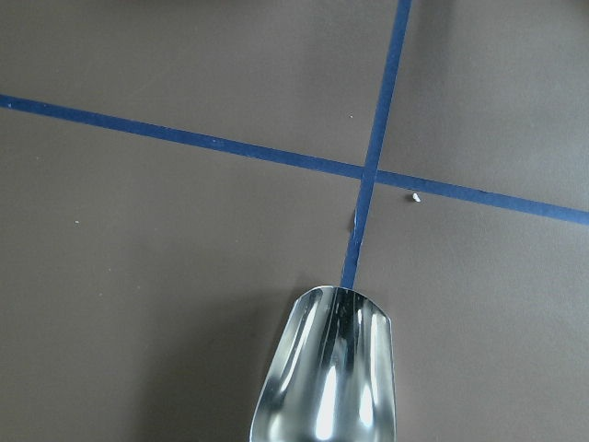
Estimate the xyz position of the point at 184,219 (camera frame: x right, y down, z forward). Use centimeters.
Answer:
(-8.6, 0.0, 32.9)

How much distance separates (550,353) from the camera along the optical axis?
12.60 inches

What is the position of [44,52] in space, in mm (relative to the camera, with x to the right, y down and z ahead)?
(-199, -133, 336)

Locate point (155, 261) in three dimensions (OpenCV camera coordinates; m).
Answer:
(-0.107, 0.032, 0.328)

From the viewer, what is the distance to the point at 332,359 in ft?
0.977

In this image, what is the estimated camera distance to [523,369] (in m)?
0.320

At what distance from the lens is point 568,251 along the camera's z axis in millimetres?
323

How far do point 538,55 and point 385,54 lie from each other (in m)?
0.119

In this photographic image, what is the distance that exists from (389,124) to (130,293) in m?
0.238

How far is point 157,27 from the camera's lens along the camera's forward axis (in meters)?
0.336

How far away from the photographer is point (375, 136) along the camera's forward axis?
1.078 feet

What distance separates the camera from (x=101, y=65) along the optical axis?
0.335 meters

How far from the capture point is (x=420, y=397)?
0.320 meters

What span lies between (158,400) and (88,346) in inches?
2.65

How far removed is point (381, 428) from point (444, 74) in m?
0.265

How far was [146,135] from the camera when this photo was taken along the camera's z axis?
331mm

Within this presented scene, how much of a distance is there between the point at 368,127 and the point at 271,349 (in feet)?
0.609

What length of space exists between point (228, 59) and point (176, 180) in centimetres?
10.4
